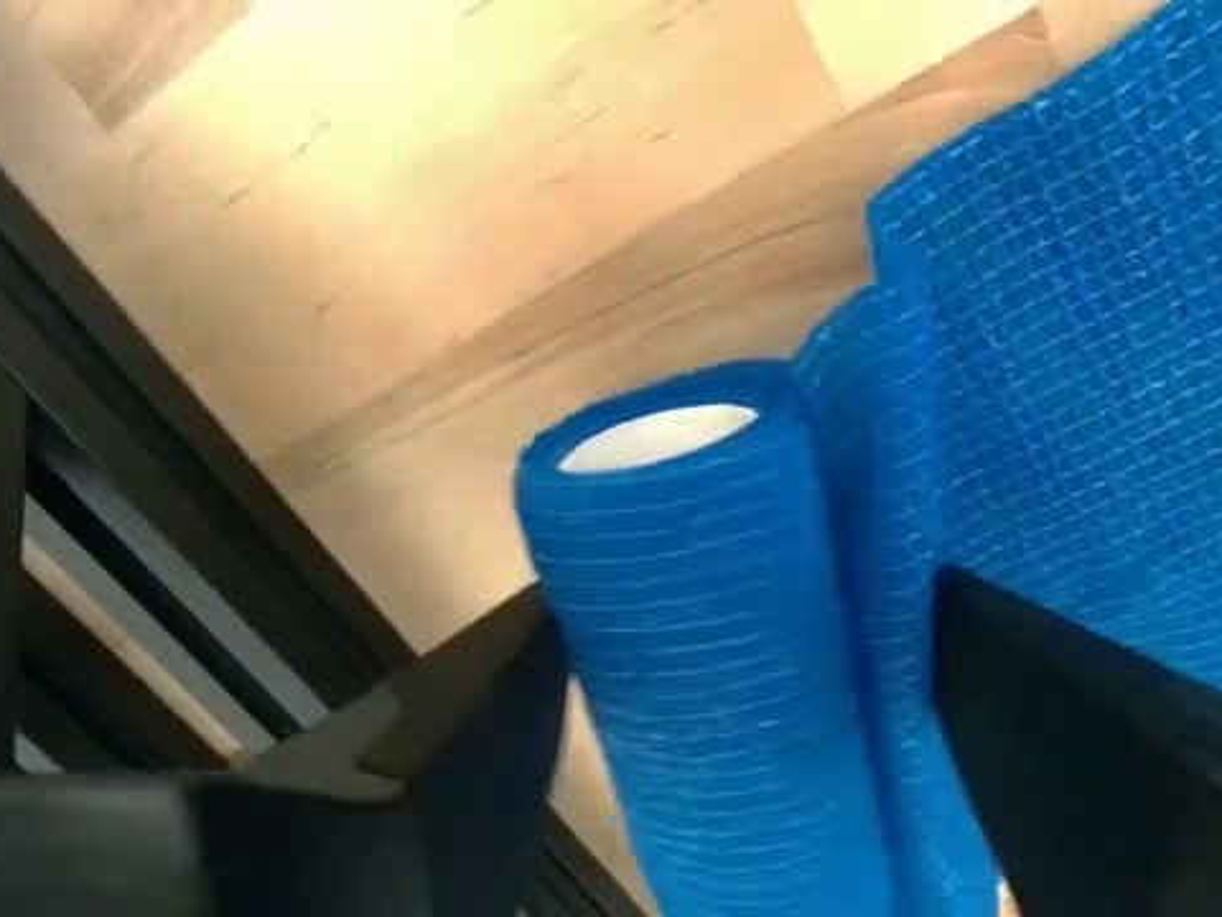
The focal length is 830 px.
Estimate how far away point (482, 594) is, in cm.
12.5
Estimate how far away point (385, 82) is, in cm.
9.2
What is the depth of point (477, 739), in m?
0.072
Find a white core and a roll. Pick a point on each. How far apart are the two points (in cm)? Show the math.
White core: at (658, 439), depth ≈ 8.5 cm
Roll: at (683, 612), depth ≈ 8.4 cm
Difference in the image plane ≈ 1.8 cm
Depth difference = 8.5 - 8.4 = 0.1 cm
Distance = √(difference in the image plane² + depth difference²) = √(1.8² + 0.1²) = 1.8 cm
